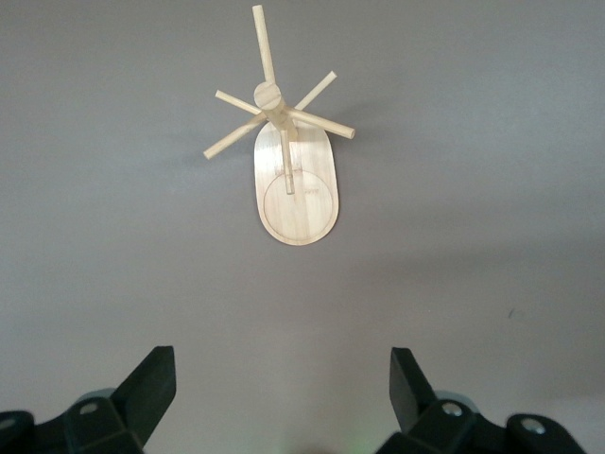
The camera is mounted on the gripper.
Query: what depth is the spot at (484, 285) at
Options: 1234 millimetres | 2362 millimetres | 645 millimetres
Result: 645 millimetres
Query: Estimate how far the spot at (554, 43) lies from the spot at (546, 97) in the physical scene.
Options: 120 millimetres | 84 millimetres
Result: 84 millimetres
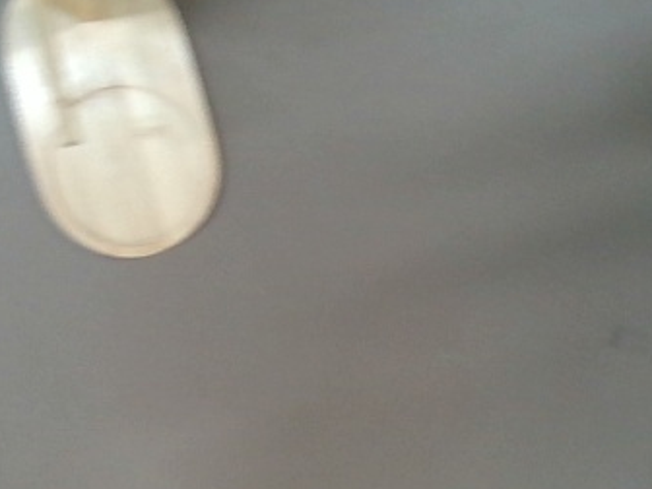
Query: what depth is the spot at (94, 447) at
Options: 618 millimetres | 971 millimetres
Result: 618 millimetres
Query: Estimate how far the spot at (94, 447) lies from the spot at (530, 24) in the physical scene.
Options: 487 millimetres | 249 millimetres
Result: 487 millimetres
